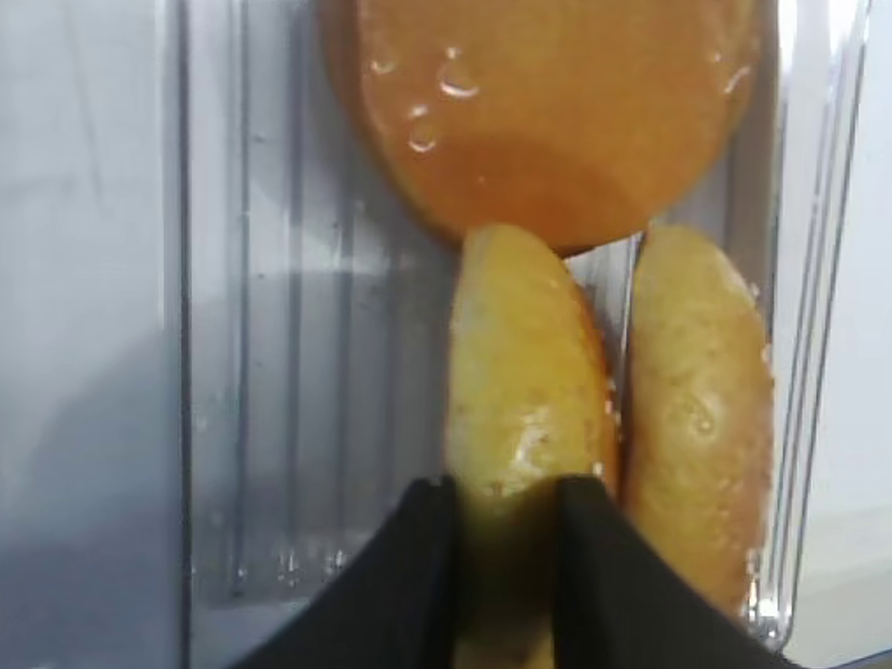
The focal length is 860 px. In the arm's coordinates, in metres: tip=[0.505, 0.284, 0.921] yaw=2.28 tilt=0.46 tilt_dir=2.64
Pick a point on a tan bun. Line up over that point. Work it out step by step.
Tan bun: at (521, 379)
Spot straight below the gripper: (502, 572)
Error right in the picture ≈ 0.005 m
Error up in the picture ≈ 0.026 m
Picture right, in the arm's axes = (cos(yaw), sin(yaw)) = (cos(2.28), sin(2.28)) = (-0.651, 0.759)
Picture up, in the arm's axes = (-sin(yaw), cos(yaw)) = (-0.759, -0.651)
Move = error right × picture right + error up × picture up = 0.005 × (-0.651, 0.759) + 0.026 × (-0.759, -0.651) = (-0.023, -0.013) m
New position = tip + move = (0.505, 0.284) + (-0.023, -0.013) = (0.482, 0.271) m
Distance to move = √((-0.023)² + (-0.013)²) = 0.026 m
Lined up before moving (within 0.02 m)? 0.026 ≥ 0.02, so no
